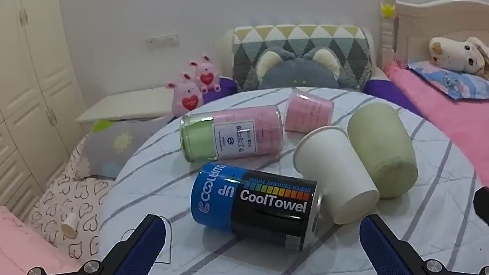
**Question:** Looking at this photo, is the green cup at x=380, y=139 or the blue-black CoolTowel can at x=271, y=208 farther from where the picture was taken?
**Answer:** I'd go with the green cup.

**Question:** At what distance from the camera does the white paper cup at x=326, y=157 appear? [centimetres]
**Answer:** It's roughly 22.9 centimetres from the lens.

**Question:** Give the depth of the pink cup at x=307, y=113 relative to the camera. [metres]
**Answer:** Maybe 0.338 metres.

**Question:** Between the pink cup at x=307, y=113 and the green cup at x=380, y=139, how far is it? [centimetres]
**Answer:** My estimate is 12.7 centimetres.

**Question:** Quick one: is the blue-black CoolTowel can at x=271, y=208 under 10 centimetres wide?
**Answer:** Yep

